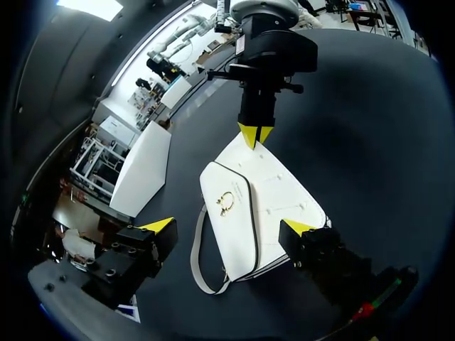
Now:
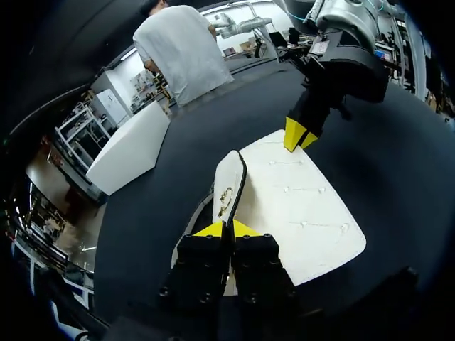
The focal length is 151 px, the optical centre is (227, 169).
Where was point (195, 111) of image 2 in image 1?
[191, 119]
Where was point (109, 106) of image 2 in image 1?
[116, 132]
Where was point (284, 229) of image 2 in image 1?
[251, 232]
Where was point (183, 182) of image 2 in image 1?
[188, 193]
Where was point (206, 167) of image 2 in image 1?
hidden
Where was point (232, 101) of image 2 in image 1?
[220, 101]
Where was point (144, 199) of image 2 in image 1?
[162, 214]
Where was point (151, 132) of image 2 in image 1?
[154, 152]
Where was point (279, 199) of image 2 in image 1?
[247, 204]
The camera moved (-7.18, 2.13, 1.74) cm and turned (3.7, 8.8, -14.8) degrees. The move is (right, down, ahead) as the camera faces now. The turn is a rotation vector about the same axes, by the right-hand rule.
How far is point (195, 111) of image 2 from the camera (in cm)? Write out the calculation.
Same point in image 1: (191, 119)
Lens distortion: small
Without the rotation = (191, 119) rotated by (-3.7, -8.8, 14.8) degrees = (180, 117)
Disparity in x = 180 − 195 = -15 px
Pixels from centre = 180 − 227 = -47 px
Depth = (focal length × move right − pixels from centre × move ahead) / disparity = (151 × (-7.18) − (-47) × 1.74) / (-15) = (-1084.18 − (-81.78)) / (-15) = -1002.4 / (-15) = 66.8 cm
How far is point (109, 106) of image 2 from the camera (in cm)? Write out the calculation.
Same point in image 1: (116, 132)
Lens distortion: too large to triangulate
Depth ≈ 325.0 cm
